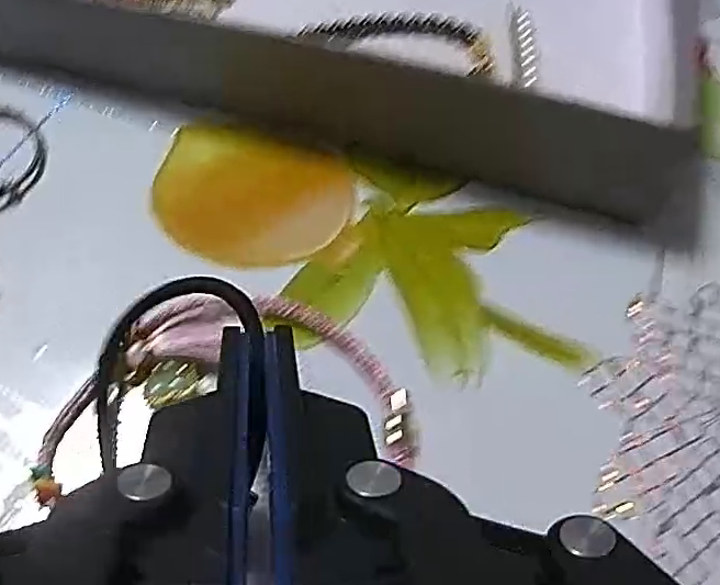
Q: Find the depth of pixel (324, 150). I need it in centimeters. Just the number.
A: 19.0
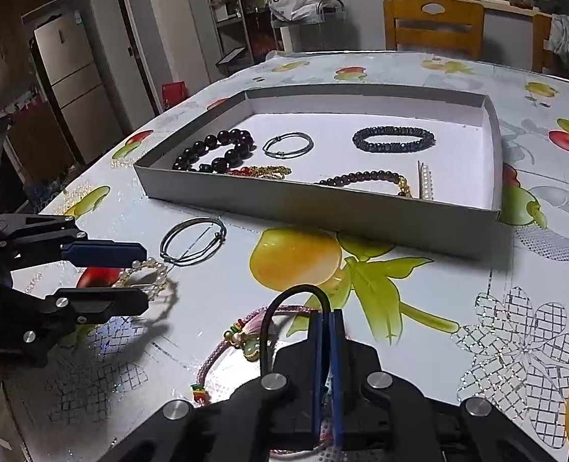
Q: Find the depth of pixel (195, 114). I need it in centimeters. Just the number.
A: 47.5
